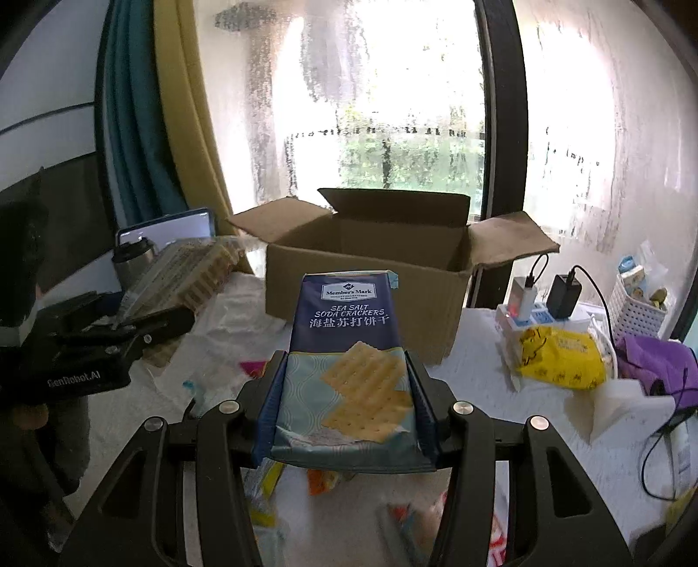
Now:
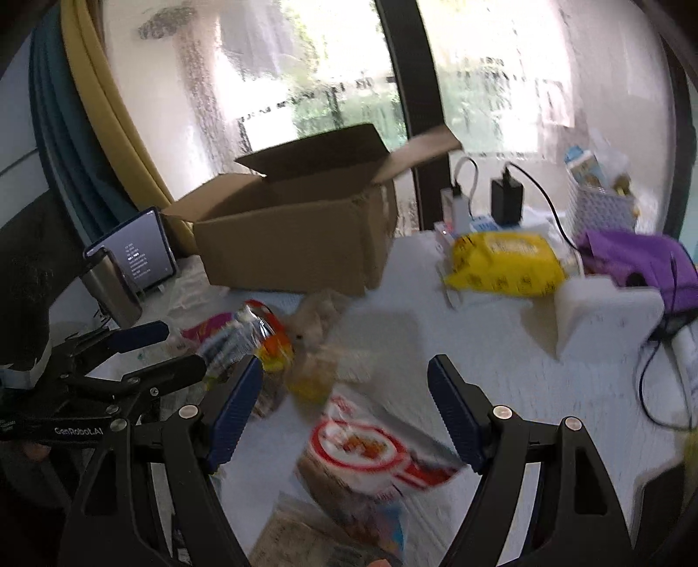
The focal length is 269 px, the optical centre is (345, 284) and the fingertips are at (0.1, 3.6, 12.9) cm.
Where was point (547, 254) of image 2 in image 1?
[595, 355]
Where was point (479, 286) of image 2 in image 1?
[542, 377]
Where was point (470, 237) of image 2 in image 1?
[538, 329]
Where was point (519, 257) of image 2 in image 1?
[577, 356]
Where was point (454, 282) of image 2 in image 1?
[523, 371]
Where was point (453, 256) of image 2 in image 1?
[520, 344]
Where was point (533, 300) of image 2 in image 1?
[574, 391]
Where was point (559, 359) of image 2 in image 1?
[591, 444]
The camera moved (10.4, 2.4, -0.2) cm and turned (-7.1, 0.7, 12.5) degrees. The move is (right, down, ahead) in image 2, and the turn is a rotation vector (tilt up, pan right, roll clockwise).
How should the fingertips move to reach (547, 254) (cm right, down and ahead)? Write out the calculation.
Same point in image 1: (595, 355)
Lens distortion: too large to triangulate
Depth ≈ 22.5 cm
Right of the camera ≈ 21.4 cm
Down from the camera ≈ -3.2 cm
Offset = (right, down, depth) − fingertips = (21.4, -3.2, 22.5) − (0.1, 3.6, 12.9) = (21.3, -6.8, 9.6) cm
Between the fingers? no
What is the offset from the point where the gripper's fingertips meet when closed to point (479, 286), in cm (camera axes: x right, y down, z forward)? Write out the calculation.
Same point in image 1: (542, 377)
Lens distortion: too large to triangulate
Depth ≈ 24.8 cm
Right of the camera ≈ 13.6 cm
Down from the camera ≈ 0.2 cm
Offset = (right, down, depth) − fingertips = (13.6, 0.2, 24.8) − (0.1, 3.6, 12.9) = (13.5, -3.4, 11.9) cm
Between the fingers? no
